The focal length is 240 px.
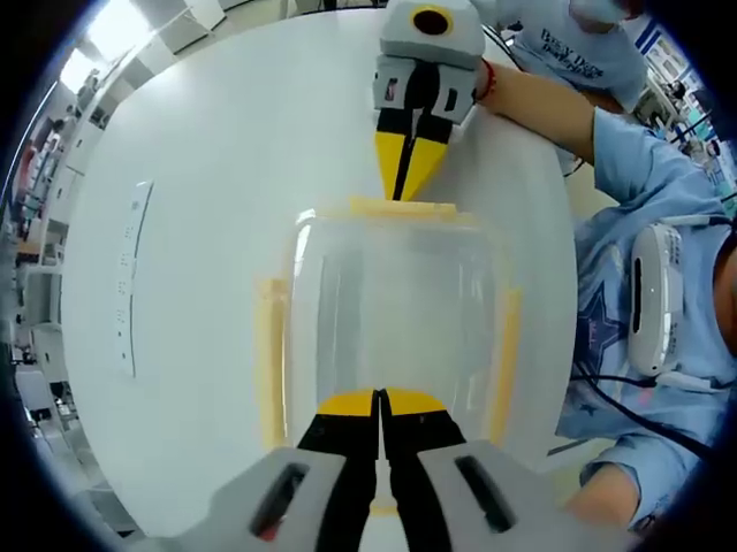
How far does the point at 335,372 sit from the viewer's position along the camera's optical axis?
0.643 feet

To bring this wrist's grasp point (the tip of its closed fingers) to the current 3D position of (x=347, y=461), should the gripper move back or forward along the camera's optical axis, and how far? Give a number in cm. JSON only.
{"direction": "back", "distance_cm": 7.3}

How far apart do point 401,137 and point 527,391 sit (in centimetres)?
25.1

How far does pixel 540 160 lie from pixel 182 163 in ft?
1.513

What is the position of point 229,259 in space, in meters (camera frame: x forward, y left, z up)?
(0.210, 0.144, 0.016)

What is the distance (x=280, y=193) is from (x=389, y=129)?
130 millimetres

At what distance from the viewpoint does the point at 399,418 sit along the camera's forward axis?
0.075m

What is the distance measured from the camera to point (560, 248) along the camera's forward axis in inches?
8.00

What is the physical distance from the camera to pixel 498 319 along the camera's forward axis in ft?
0.649

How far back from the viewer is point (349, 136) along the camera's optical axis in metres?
0.222

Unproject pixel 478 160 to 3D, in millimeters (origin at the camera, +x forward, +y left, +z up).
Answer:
(215, -107, 119)

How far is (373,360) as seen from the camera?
197 millimetres

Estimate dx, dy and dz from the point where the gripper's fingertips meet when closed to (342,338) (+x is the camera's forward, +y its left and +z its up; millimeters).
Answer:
(75, 25, -3)

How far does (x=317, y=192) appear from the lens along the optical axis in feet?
0.706

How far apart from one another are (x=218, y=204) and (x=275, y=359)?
0.576 ft

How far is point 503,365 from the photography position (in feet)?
0.631

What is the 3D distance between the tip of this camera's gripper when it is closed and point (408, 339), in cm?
8.0

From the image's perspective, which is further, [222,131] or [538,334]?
[222,131]

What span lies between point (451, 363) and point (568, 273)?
0.161m

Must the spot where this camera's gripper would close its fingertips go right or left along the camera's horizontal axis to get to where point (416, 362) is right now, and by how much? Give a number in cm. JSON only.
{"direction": "right", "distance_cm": 3.8}

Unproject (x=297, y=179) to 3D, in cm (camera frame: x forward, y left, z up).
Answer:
(21.7, 7.6, 9.3)

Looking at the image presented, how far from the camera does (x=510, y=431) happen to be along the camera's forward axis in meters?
0.183

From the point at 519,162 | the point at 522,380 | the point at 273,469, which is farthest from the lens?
the point at 519,162

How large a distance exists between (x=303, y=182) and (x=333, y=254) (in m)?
0.080

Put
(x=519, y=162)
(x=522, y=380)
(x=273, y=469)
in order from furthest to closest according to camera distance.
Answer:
(x=519, y=162)
(x=522, y=380)
(x=273, y=469)

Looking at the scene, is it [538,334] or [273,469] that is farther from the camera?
[538,334]

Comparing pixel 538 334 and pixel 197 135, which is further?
pixel 197 135
